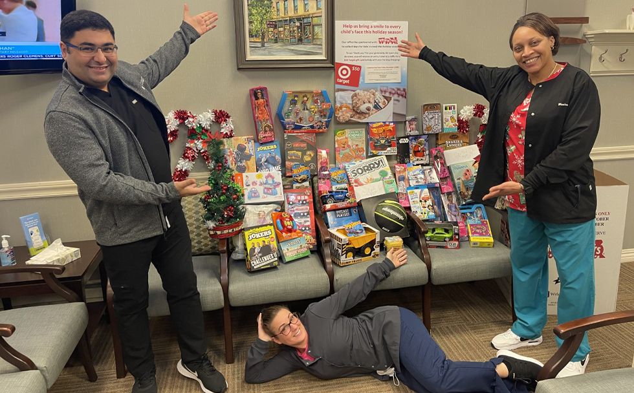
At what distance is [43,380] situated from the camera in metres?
1.85

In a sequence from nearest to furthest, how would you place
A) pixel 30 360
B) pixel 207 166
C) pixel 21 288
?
pixel 30 360 → pixel 21 288 → pixel 207 166

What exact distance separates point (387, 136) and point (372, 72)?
0.44 metres

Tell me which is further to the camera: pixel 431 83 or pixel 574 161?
pixel 431 83

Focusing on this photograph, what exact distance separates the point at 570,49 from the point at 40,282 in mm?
3668

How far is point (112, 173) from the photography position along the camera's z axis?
180 cm

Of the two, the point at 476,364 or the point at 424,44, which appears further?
the point at 424,44

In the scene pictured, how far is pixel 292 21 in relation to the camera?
287 centimetres

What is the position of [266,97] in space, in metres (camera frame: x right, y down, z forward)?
(-0.32, -0.63, 2.93)

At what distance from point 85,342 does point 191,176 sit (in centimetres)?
115

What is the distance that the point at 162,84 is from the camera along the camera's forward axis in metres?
2.85

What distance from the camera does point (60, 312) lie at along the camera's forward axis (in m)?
2.18

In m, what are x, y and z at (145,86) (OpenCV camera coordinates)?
(-0.78, -0.50, 2.10)

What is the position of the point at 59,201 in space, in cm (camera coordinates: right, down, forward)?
(-163, 3, 291)

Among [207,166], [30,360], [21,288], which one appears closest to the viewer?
[30,360]

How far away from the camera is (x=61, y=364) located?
78.7 inches

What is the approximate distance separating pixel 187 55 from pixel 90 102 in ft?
3.75

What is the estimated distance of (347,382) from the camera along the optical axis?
235 centimetres

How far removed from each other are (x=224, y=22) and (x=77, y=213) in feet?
5.03

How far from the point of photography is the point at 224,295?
2.45 meters

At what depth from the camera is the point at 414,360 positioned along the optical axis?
219cm

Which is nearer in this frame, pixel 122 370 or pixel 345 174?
pixel 122 370

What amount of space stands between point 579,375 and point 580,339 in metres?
0.13
